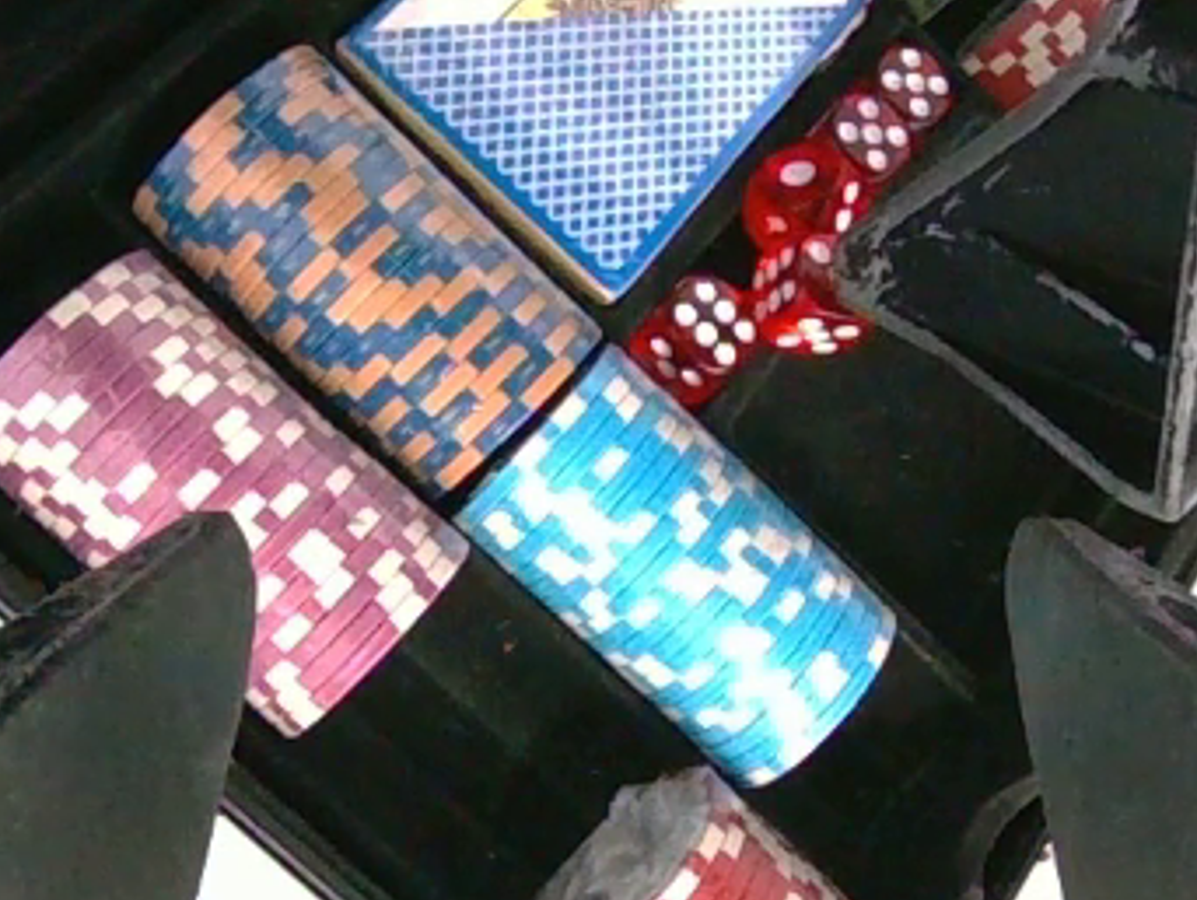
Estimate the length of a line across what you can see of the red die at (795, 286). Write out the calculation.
Actual size: about 2.2 cm
Endpoints: (780, 246), (821, 354)
Apparent size = sqrt((821 - 780)^2 + (354 - 246)^2) = 116 px
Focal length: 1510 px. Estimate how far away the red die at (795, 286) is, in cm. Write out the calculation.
Distance from the camera = focal length * actual size / apparent size = 1510 * 2.2 / 116 = 28.6 cm
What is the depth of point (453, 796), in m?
0.251
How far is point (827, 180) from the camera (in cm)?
28.6
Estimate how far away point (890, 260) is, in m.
0.249
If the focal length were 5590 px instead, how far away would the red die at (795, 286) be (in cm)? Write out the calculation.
Distance from the camera = focal length * actual size / apparent size = 5590 * 2.2 / 116 = 106.0 cm
